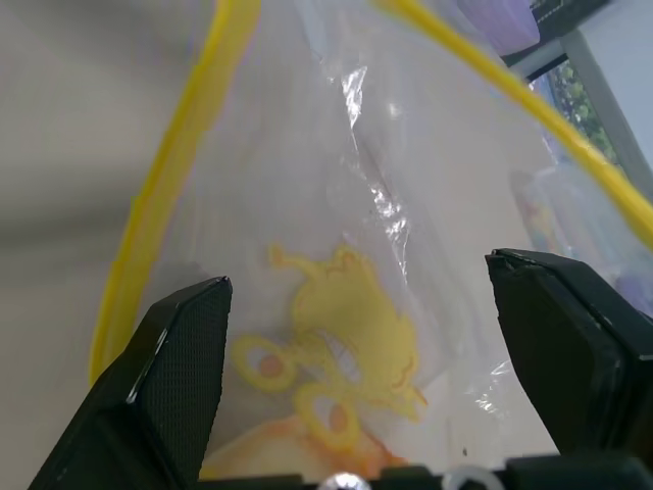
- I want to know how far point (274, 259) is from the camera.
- approx. 0.142 metres
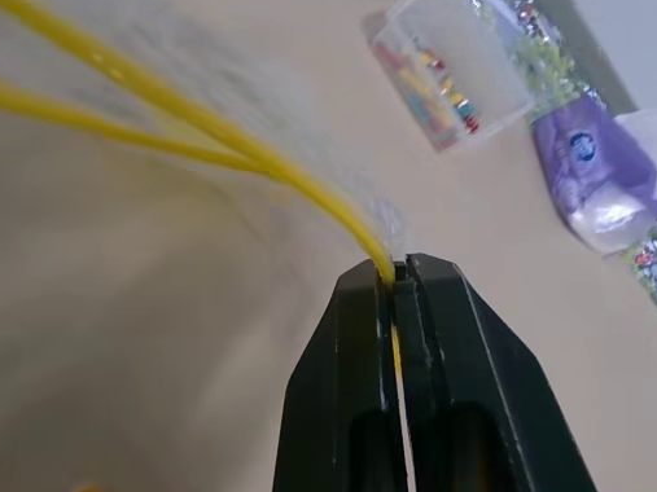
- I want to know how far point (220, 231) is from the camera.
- approx. 0.148 metres
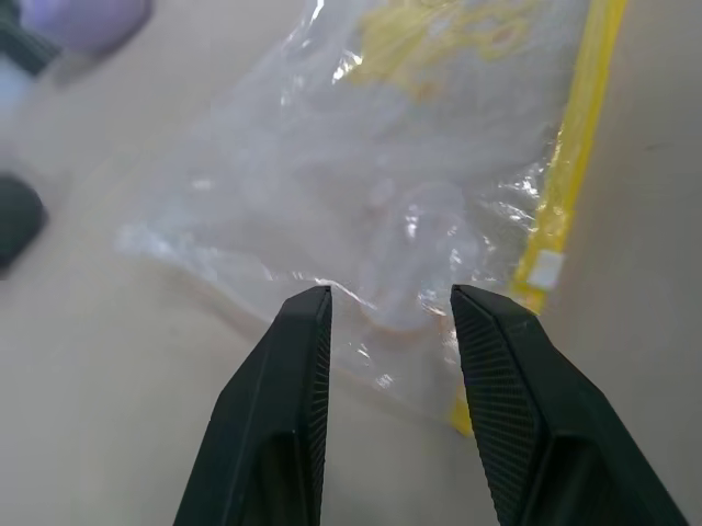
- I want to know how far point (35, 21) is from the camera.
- approx. 0.366 metres
